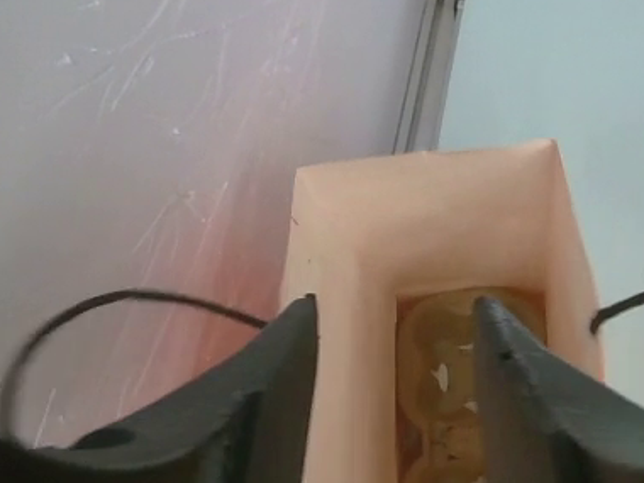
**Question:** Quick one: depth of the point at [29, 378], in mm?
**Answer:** Roughly 215 millimetres.

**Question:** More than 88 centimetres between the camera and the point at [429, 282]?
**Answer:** No

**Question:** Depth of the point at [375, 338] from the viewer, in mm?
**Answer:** I'd estimate 426 millimetres.

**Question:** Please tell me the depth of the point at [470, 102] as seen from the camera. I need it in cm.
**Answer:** About 57.7 centimetres from the camera.

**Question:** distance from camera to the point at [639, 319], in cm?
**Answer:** Estimated at 47.6 centimetres.

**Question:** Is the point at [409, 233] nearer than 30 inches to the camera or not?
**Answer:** Yes

